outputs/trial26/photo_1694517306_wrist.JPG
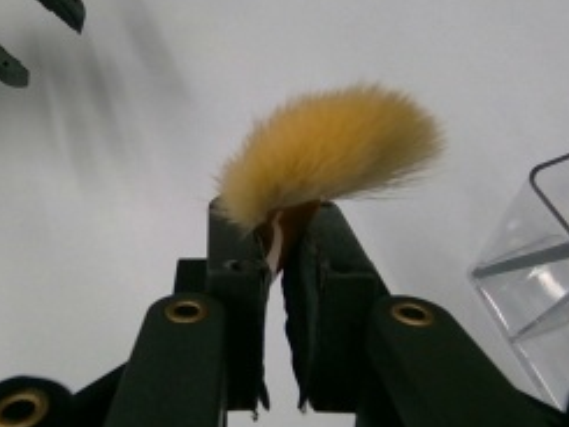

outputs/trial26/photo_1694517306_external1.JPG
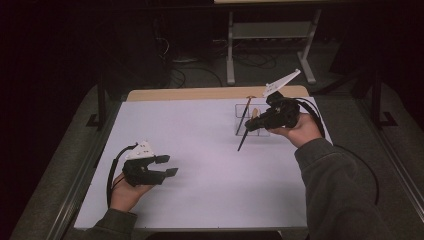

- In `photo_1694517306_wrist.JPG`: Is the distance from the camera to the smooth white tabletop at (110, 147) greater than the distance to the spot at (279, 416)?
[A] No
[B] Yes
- [B] Yes
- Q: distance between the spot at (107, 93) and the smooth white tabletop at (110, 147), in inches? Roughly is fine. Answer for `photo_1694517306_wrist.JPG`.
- 2in.
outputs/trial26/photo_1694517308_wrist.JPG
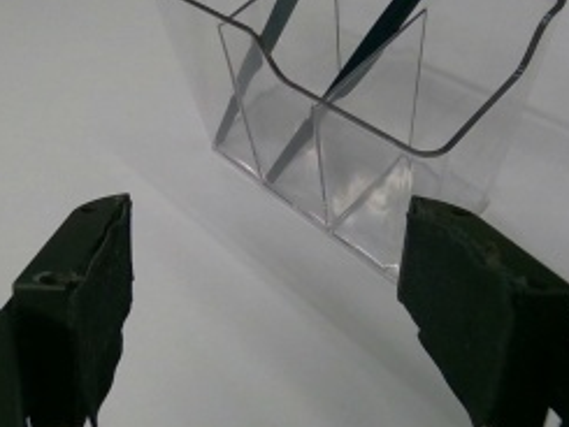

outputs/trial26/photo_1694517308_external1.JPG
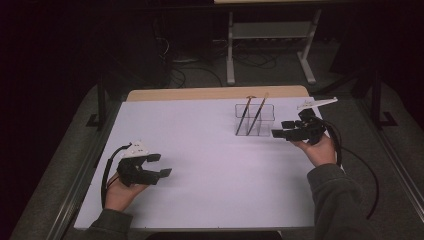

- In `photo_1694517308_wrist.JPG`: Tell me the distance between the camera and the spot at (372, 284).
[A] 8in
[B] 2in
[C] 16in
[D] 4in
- [A] 8in
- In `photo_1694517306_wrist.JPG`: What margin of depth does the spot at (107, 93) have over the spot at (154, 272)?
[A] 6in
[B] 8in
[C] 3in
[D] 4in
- [C] 3in
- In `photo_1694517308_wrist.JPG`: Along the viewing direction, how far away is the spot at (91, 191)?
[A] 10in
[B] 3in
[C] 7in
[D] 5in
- [A] 10in
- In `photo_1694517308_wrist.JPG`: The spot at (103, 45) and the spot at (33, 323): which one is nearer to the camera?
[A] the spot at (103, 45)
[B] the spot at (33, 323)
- [B] the spot at (33, 323)
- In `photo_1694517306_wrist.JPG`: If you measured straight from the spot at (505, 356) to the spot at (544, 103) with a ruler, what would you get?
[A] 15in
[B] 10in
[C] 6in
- [C] 6in
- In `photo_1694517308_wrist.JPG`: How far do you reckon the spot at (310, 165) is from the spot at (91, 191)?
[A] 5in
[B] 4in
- [A] 5in
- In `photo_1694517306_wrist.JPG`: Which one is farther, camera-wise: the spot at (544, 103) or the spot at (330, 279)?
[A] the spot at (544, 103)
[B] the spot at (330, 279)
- [A] the spot at (544, 103)
